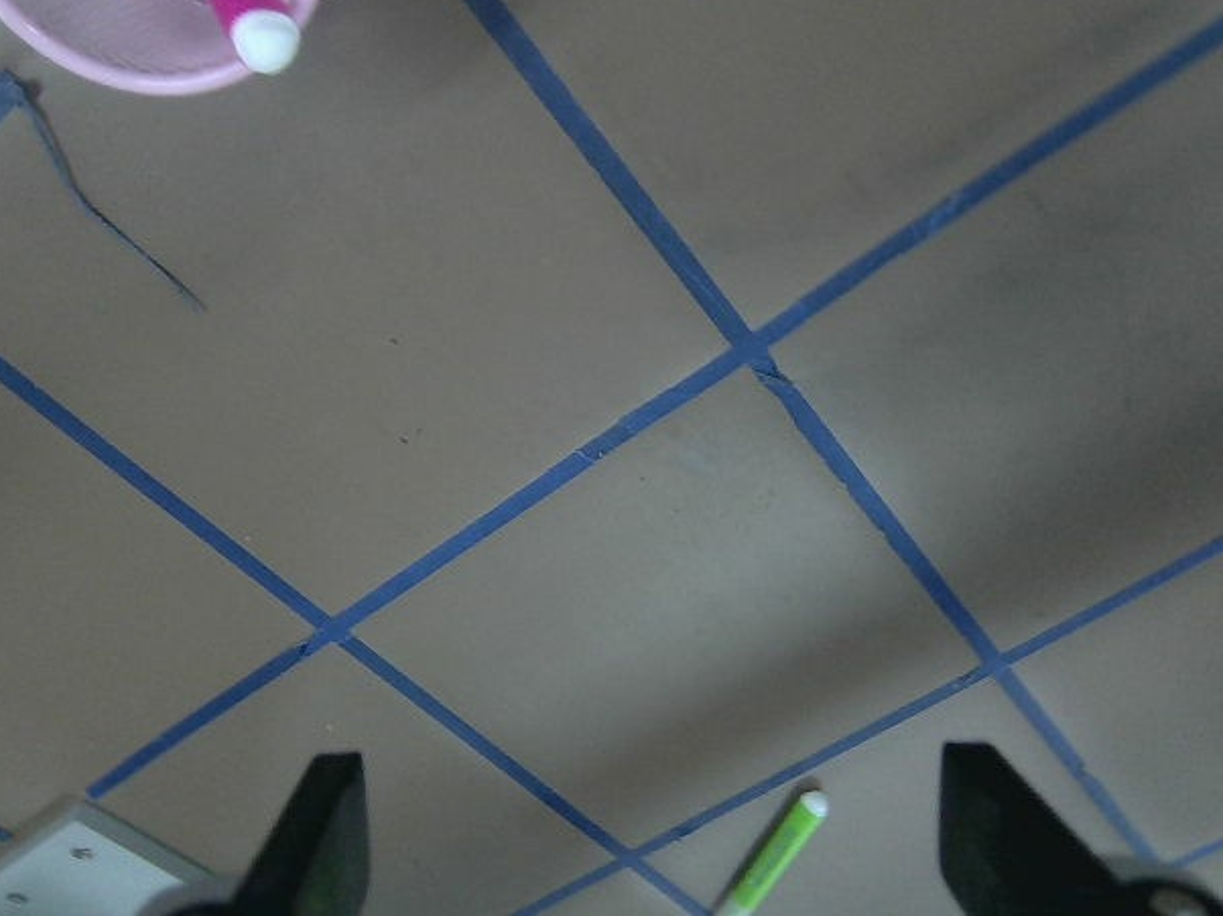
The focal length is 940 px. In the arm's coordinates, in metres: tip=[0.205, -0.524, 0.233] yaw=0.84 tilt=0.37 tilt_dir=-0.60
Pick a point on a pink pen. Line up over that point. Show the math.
Pink pen: at (254, 17)
Going straight down, the gripper lands at: (574, 296)
Offset right in the picture ≈ -0.077 m
Offset up in the picture ≈ 0.111 m
Picture right, in the arm's axes = (cos(yaw), sin(yaw)) = (cos(0.84), sin(0.84)) = (0.667, 0.745)
Picture up, in the arm's axes = (-sin(yaw), cos(yaw)) = (-0.745, 0.667)
Move = offset right · picture right + offset up · picture up = -0.077 · (0.667, 0.745) + 0.111 · (-0.745, 0.667) = (-0.134, 0.017) m
Goal = tip + move = (0.205, -0.524) + (-0.134, 0.017) = (0.071, -0.507) m
Distance to move = √((-0.134)² + 0.017²) = 0.135 m
Lined up to begin with (within 0.02 m)? 0.135 ≥ 0.02, so no
